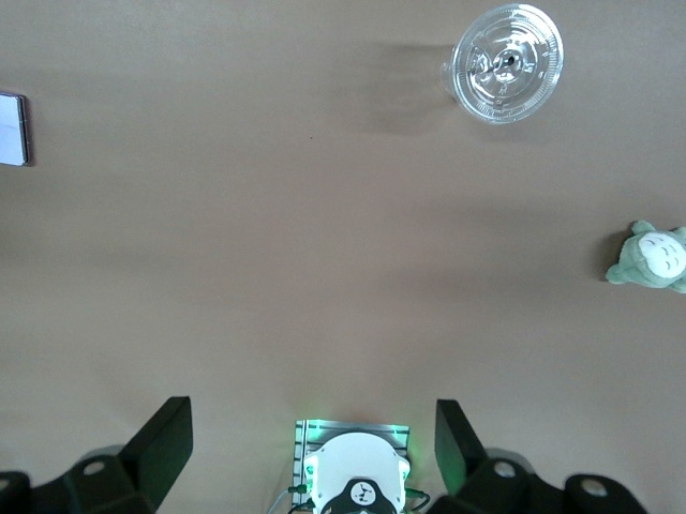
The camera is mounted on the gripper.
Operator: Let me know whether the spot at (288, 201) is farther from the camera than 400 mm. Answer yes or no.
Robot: Yes
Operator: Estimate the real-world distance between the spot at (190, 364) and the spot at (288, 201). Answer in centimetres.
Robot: Best guess: 31.4 cm.
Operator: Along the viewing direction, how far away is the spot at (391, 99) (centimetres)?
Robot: The camera is 50.9 cm from the spot at (391, 99).
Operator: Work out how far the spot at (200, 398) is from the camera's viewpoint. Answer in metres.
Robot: 0.682 m.
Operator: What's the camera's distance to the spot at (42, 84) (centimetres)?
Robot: I'd estimate 50.0 cm.
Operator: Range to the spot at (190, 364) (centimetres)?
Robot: Somewhere near 65.6 cm.
